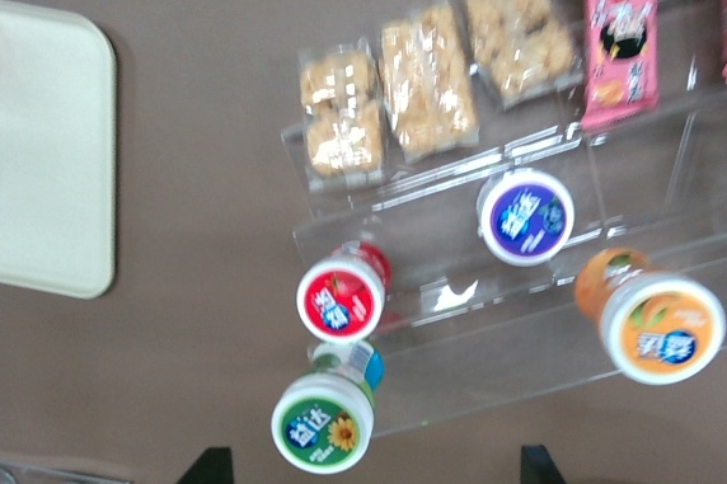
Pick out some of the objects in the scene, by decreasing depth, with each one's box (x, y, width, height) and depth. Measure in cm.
- white plastic tray: [0, 0, 116, 299]; 45.2 cm
- white round-lidded bottle: [296, 241, 94, 102]; 31.8 cm
- white round-lidded bottle: [477, 168, 97, 99]; 28.8 cm
- white round-lidded bottle: [271, 342, 113, 133]; 26.6 cm

